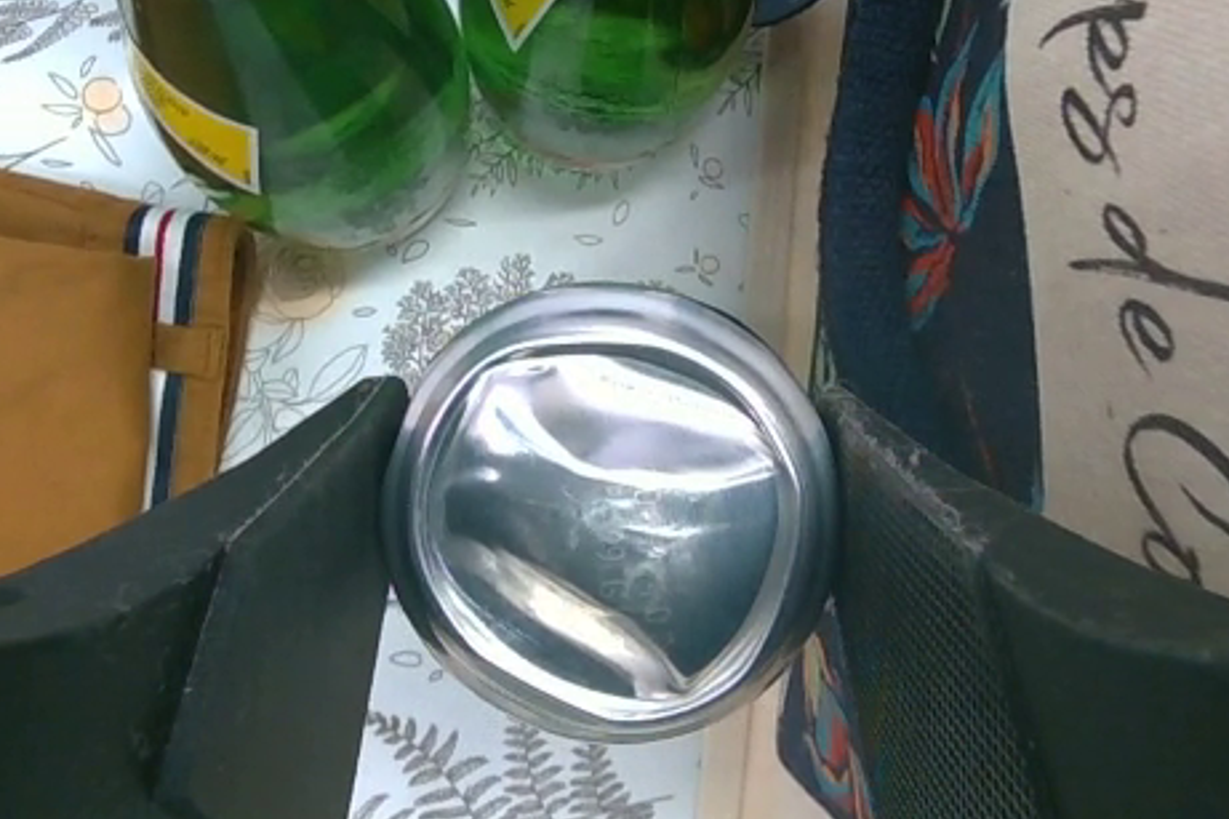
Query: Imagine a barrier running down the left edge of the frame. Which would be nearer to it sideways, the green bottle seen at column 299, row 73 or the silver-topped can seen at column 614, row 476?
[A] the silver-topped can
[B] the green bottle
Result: [B]
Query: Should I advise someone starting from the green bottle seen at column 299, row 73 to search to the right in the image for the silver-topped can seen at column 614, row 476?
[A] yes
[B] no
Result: [A]
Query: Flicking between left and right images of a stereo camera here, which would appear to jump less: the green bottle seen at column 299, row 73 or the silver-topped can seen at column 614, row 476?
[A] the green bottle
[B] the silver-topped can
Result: [A]
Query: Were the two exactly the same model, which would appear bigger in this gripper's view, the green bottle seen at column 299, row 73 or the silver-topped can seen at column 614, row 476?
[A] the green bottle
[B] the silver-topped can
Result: [B]
